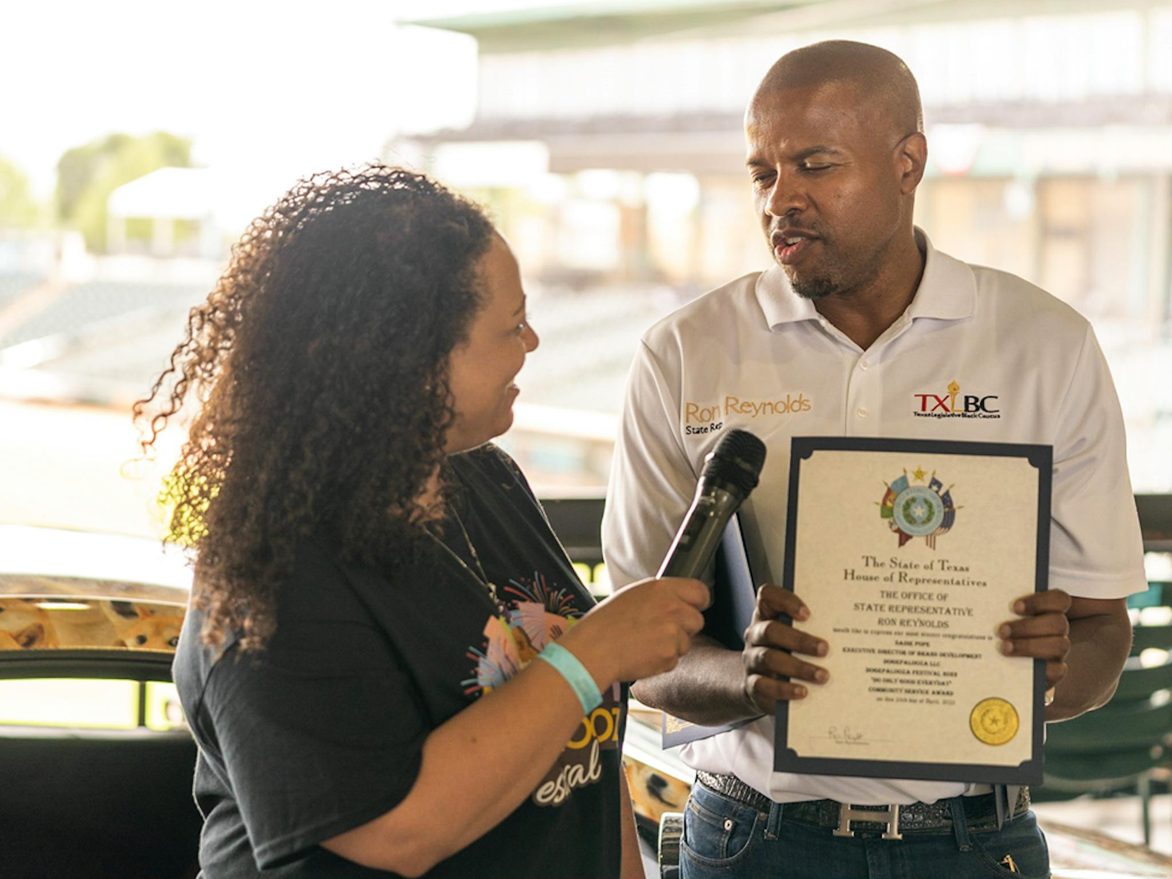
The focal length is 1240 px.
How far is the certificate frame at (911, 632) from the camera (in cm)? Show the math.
Edges: (911, 439), (911, 780)
Real span ≈ 35.6 cm
Span in the image = 780 - 439 = 341 px
Depth = focal length * real span / span in the image = 1240 * 35.6 / 341 = 129.5 cm
